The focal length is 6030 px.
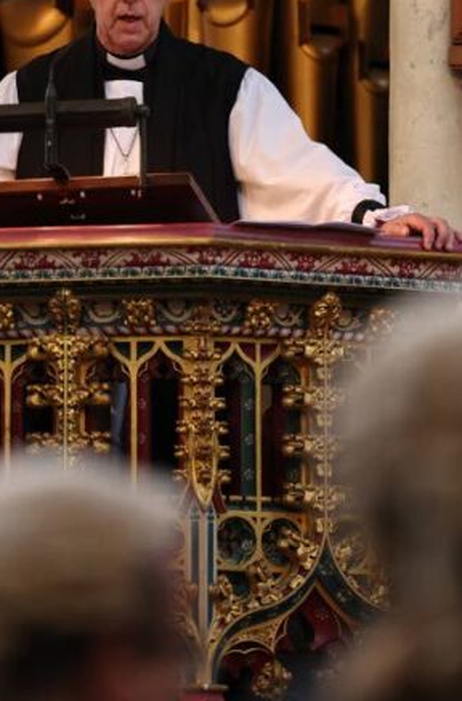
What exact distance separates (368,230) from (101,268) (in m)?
0.54

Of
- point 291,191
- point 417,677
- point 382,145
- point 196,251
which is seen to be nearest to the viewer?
point 417,677

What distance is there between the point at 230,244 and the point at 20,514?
500 cm

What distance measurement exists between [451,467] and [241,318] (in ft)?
17.9

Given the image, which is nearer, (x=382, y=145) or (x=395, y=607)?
(x=395, y=607)

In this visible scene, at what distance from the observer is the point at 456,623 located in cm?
382

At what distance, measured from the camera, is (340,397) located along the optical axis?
9.42 metres

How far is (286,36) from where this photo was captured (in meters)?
13.8

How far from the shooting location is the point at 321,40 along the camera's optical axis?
1379 cm

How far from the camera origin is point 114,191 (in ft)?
30.6

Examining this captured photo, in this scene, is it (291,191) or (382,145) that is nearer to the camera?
(291,191)

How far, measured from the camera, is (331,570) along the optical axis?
367 inches

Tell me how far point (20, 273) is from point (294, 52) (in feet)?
15.2

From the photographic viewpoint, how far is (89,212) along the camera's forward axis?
940cm

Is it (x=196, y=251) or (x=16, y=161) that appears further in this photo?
(x=16, y=161)

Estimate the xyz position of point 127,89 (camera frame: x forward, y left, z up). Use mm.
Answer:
(11879, 204, 515)

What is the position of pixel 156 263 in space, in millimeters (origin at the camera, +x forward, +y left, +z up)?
(9140, 113, 131)

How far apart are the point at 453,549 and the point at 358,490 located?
16 cm

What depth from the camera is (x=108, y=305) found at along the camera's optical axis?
9.23 m

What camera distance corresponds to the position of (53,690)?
13.9ft

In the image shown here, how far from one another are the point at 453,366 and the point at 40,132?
25.3ft

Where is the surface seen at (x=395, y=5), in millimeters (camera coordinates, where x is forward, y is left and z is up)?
(13031, -356, 745)

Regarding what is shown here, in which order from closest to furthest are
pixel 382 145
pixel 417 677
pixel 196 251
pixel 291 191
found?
pixel 417 677 → pixel 196 251 → pixel 291 191 → pixel 382 145
